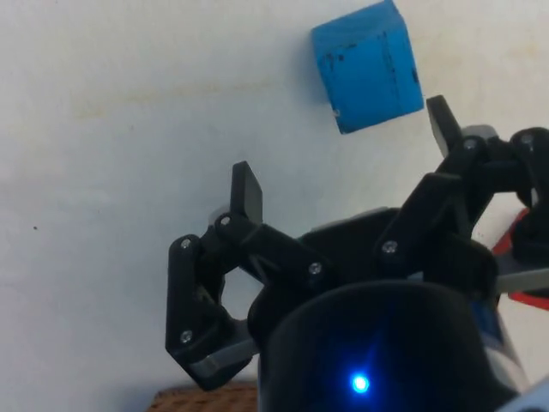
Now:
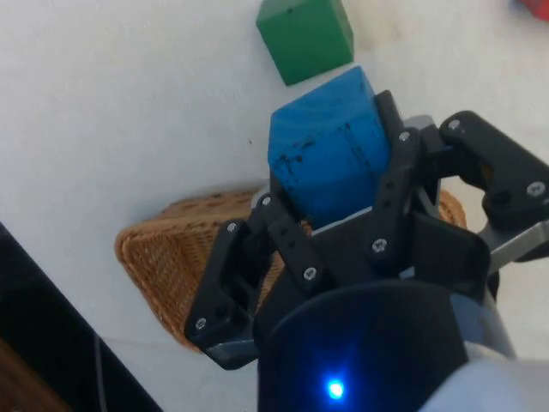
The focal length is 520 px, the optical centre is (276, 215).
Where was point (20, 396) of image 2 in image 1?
out of view
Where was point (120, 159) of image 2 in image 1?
[113, 354]
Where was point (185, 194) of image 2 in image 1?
[174, 383]
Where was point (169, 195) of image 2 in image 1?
[158, 383]
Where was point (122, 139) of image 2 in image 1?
[118, 339]
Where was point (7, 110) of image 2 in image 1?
[3, 313]
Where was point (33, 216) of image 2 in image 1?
[13, 397]
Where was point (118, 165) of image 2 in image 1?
[111, 359]
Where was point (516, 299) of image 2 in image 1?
out of view
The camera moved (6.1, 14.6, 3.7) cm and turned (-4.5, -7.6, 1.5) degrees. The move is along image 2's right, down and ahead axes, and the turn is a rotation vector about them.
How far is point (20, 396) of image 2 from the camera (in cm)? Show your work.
In image 1: out of view, so can't triangulate
Depth: about 81.3 cm
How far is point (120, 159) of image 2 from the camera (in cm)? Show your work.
In image 1: (113, 354)
Lens distortion: small
With the camera's turn undone = (113, 354) rotated by (4.5, 7.6, -1.5) degrees = (191, 311)
Parallax in y = 311 - 159 = 152 px
Pixels from centre = 311 - 215 = 96 px
Depth = (focal length * move down - pixels from centre * move ahead) / parallax = (520 * 14.6 - 96 * 3.7) / 152 = (7592 - 355.2) / 152 = 7236.8 / 152 = 47.6 cm
